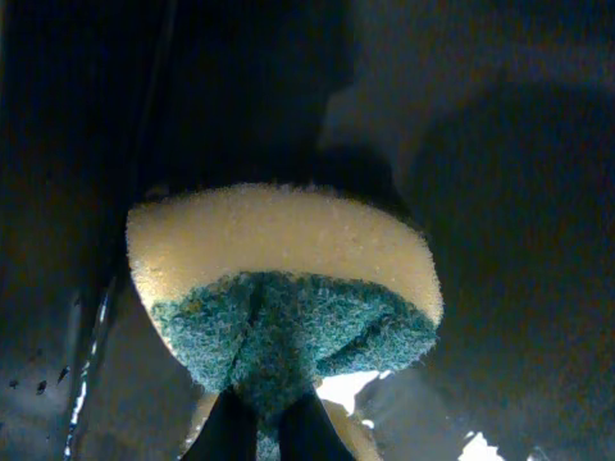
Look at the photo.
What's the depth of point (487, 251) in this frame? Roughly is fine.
0.10 m

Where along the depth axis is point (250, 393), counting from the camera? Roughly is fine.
0.07 m

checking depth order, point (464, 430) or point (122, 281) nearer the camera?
point (122, 281)

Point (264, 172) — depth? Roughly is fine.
0.09 m

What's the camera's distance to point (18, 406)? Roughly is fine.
0.07 m

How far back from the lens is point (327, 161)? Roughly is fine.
0.09 m

